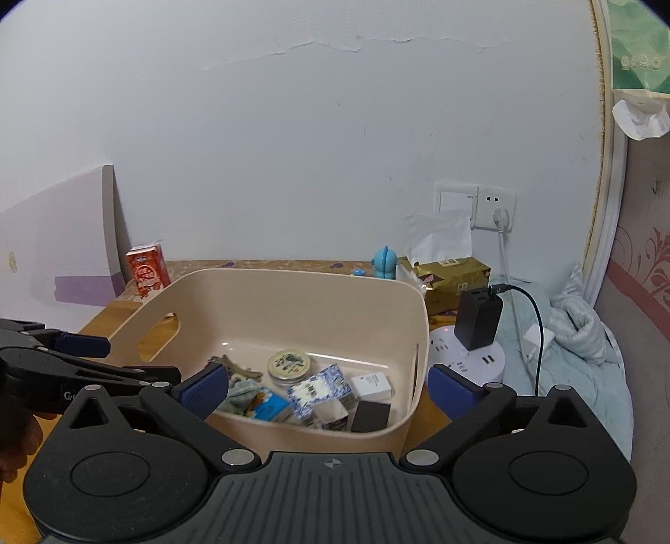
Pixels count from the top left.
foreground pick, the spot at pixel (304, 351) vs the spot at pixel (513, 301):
The spot at pixel (304, 351).
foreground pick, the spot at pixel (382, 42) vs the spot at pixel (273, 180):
The spot at pixel (382, 42).
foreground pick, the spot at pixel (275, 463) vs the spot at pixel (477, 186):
The spot at pixel (275, 463).
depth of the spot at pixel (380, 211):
61.2 cm.
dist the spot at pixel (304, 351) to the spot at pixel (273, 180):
38.2 cm.
